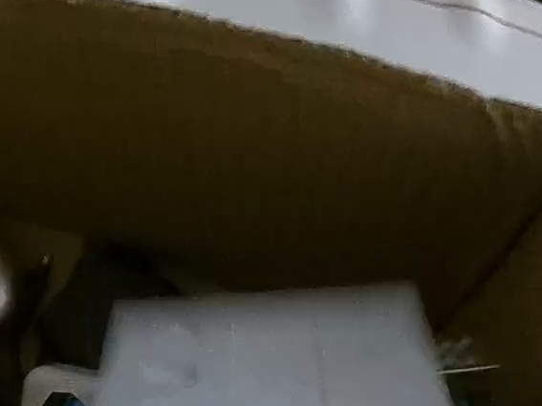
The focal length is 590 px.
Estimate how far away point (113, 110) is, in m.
0.169
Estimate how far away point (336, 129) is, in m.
0.148
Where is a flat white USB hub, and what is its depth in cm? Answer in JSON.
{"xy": [271, 382], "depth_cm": 11.4}
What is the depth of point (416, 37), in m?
0.362
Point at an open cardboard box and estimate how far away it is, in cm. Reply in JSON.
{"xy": [165, 121], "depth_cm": 16.7}
